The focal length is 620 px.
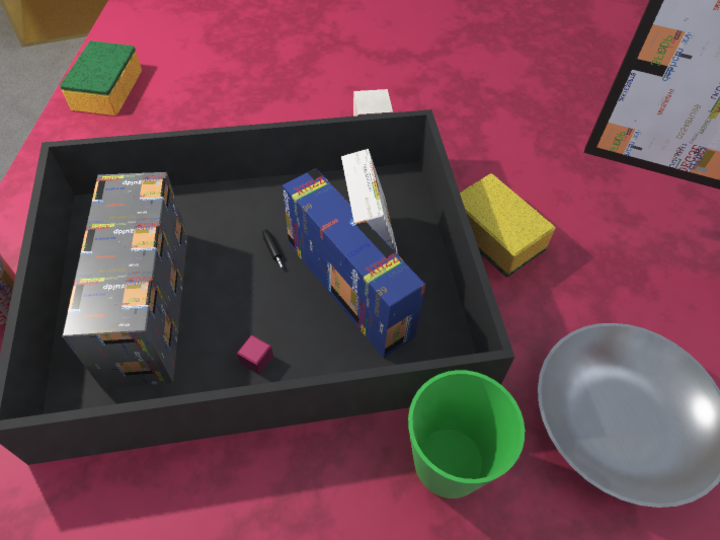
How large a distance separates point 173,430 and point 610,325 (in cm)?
39.4

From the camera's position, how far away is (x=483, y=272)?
0.54 metres

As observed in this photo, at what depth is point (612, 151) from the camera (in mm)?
578

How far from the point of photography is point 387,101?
0.72m

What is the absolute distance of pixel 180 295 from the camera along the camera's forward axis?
0.60 metres

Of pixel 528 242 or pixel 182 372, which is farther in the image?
pixel 528 242

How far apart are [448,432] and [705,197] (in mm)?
428

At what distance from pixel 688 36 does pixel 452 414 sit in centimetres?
35.4

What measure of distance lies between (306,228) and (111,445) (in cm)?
24.5

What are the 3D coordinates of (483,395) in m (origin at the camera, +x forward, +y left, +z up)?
(0.484, -0.097, -0.099)

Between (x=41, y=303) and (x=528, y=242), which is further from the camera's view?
(x=528, y=242)

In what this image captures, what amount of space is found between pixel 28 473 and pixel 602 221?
1.981 ft

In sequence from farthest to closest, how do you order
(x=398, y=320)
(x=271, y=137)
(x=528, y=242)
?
(x=271, y=137) → (x=528, y=242) → (x=398, y=320)

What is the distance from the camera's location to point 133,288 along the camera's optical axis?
496mm

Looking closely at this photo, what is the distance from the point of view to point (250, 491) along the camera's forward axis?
50.4 cm

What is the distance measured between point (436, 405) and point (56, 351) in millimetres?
348

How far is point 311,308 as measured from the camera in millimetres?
601

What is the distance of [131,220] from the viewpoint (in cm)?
53.6

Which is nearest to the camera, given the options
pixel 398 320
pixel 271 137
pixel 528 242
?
pixel 398 320

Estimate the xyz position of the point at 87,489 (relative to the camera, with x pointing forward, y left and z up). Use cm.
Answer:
(50.3, 21.9, -17.6)

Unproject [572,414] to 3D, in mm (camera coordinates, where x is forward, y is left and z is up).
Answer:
(543, -188, -128)

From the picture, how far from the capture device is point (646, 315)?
608 millimetres
